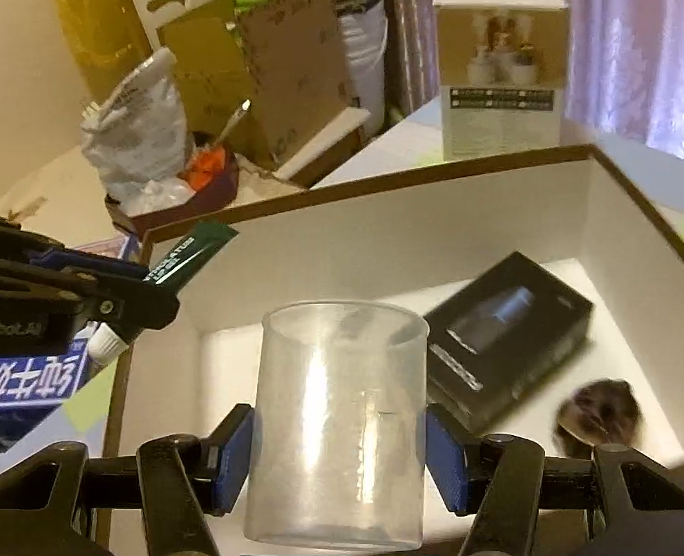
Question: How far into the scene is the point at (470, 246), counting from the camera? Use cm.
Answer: 40.8 cm

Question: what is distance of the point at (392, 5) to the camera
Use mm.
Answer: 1378 mm

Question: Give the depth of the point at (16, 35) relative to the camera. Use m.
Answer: 1.144 m

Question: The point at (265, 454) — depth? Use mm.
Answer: 119 mm

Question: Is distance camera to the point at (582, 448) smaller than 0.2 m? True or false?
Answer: false

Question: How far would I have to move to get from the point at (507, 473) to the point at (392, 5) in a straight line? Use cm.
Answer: 154.8 cm

